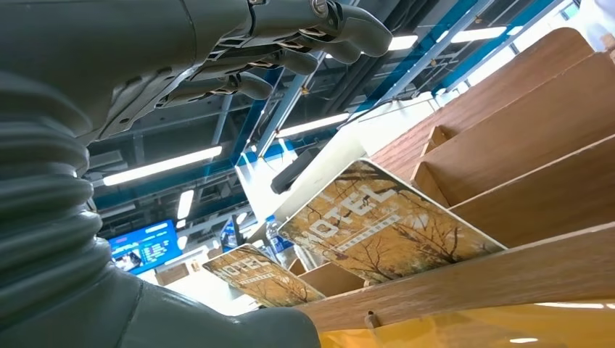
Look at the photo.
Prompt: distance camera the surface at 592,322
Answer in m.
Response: The surface at 592,322 sits about 0.07 meters away.

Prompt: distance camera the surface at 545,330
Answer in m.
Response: The surface at 545,330 sits about 0.08 meters away.

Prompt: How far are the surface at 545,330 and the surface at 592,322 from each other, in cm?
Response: It comes to 1 centimeter.

